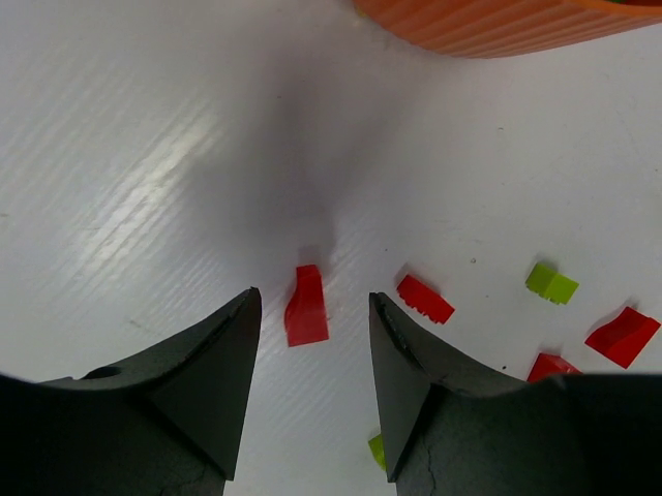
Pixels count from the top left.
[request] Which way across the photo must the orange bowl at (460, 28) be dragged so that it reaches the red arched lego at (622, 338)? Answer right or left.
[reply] right
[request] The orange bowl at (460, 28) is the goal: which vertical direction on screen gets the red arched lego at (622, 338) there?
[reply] up
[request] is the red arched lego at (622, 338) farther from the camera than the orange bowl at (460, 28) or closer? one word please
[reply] farther
